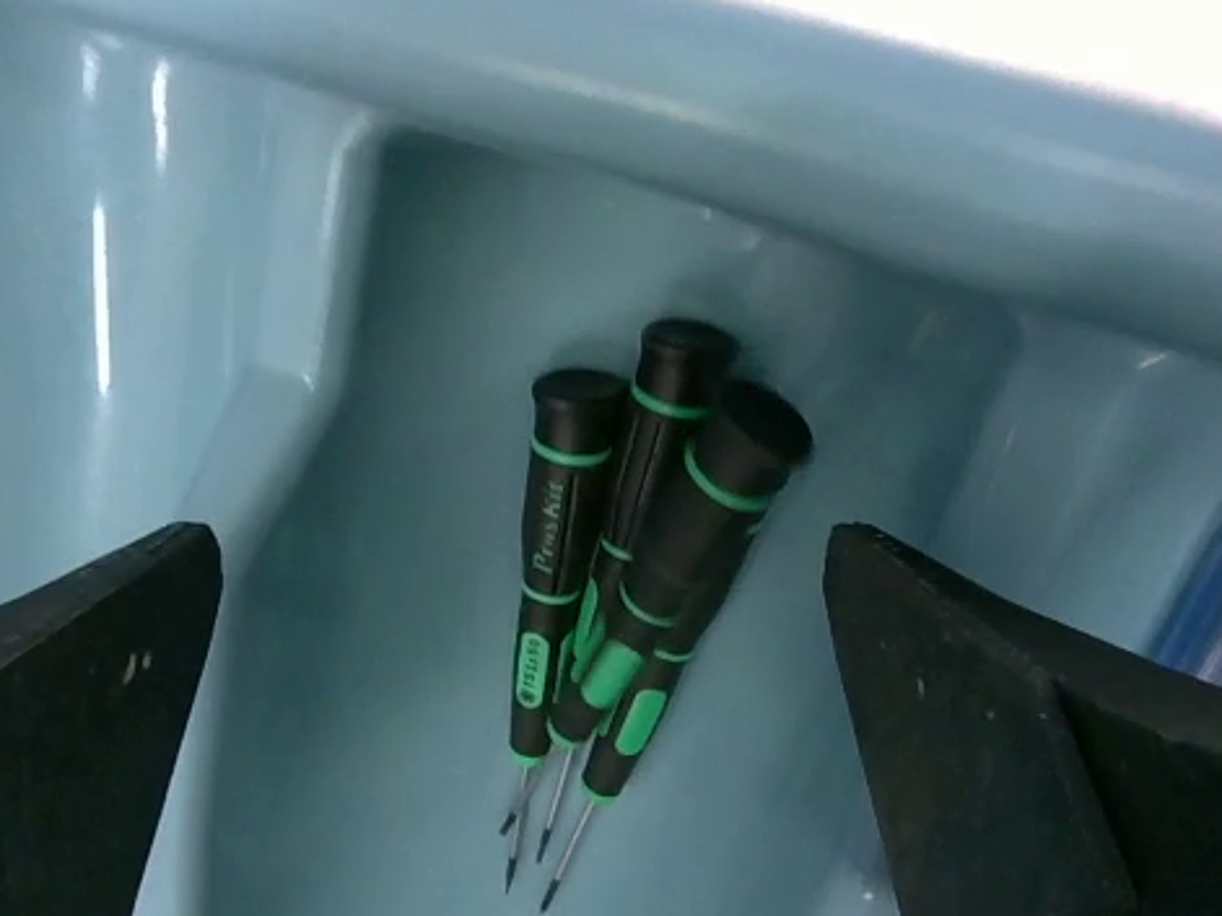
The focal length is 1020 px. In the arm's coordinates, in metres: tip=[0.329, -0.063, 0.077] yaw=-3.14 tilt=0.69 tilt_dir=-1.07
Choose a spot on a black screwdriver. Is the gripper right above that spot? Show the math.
Black screwdriver: at (701, 525)
Going straight down, the gripper lands at: (632, 443)
Offset right in the picture ≈ 0.015 m
Offset up in the picture ≈ -0.014 m
Picture right, in the arm's axes = (cos(yaw), sin(yaw)) = (cos(-3.14), sin(-3.14)) = (-1.000, -0.002)
Picture up, in the arm's axes = (-sin(yaw), cos(yaw)) = (0.002, -1.000)
Move = offset right · picture right + offset up · picture up = 0.015 · (-1.000, -0.002) + (-0.014) · (0.002, -1.000) = (-0.015, 0.014) m
New position = tip + move = (0.329, -0.063) + (-0.015, 0.014) = (0.314, -0.049) m
Distance to move = √((-0.015)² + 0.014²) = 0.021 m
Lined up (within 0.02 m)? 0.021 ≥ 0.02, so no
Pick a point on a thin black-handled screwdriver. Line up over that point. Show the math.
Thin black-handled screwdriver: at (577, 403)
Going straight down, the gripper lands at: (632, 443)
Offset right in the picture ≈ -0.011 m
Offset up in the picture ≈ 0.008 m
Picture right, in the arm's axes = (cos(yaw), sin(yaw)) = (cos(-3.14), sin(-3.14)) = (-1.000, -0.002)
Picture up, in the arm's axes = (-sin(yaw), cos(yaw)) = (0.002, -1.000)
Move = offset right · picture right + offset up · picture up = -0.011 · (-1.000, -0.002) + 0.008 · (0.002, -1.000) = (0.011, -0.008) m
New position = tip + move = (0.329, -0.063) + (0.011, -0.008) = (0.340, -0.071) m
Distance to move = √(0.011² + (-0.008)²) = 0.014 m
Lined up before the move (within 0.02 m)? 0.014 < 0.02, so yes
